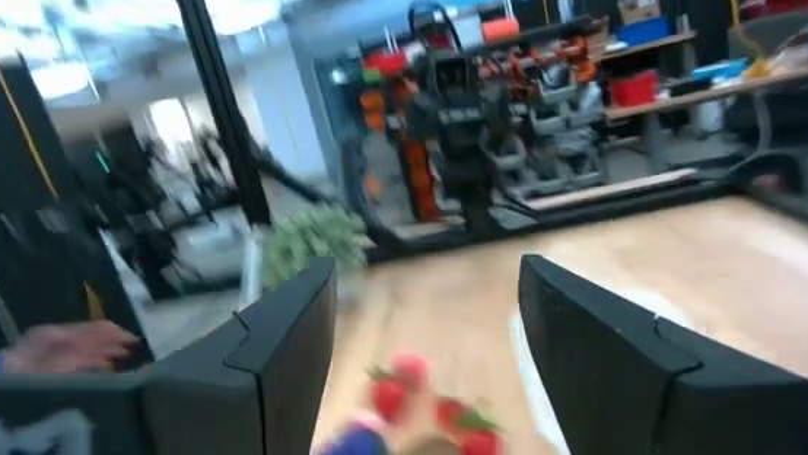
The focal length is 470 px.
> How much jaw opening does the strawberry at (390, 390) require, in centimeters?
approx. 3 cm
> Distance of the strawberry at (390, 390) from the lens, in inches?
approx. 16 in
